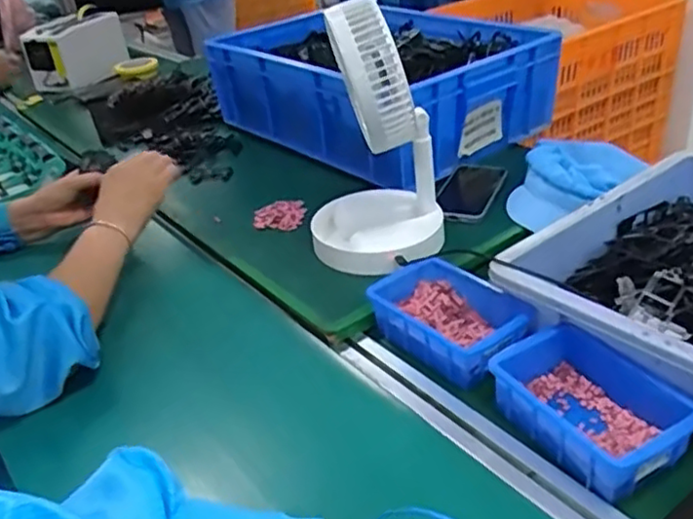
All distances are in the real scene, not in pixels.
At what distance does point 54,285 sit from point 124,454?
37.3 centimetres

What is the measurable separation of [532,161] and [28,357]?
24.18 inches

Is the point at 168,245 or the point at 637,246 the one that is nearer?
the point at 637,246

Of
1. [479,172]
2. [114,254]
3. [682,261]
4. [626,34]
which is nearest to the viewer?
[682,261]

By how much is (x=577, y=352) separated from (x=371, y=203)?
334 millimetres

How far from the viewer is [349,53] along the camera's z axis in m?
0.626

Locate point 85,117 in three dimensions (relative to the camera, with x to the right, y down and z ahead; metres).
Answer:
(-0.563, -0.307, 1.447)

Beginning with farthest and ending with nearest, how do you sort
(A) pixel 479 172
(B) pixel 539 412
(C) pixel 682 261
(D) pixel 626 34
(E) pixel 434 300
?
(D) pixel 626 34
(A) pixel 479 172
(E) pixel 434 300
(C) pixel 682 261
(B) pixel 539 412

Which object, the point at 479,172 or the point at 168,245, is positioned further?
the point at 479,172

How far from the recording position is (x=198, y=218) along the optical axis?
945 millimetres

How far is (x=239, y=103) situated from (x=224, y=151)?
81 millimetres

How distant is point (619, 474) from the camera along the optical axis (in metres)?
0.484

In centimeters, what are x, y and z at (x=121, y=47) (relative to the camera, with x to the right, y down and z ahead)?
(-51.4, -48.5, 153.2)

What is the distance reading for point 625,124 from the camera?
1.467m

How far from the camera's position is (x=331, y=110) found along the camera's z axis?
3.139 ft

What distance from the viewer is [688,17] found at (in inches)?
54.38

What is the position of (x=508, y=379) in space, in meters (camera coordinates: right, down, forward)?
(0.136, 0.101, 0.565)

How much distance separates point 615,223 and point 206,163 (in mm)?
639

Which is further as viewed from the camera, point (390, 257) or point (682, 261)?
point (390, 257)

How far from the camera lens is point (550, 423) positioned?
0.533 m

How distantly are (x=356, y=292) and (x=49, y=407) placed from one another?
328 mm

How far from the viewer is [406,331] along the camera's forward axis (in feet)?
2.186

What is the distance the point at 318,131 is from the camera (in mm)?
1008
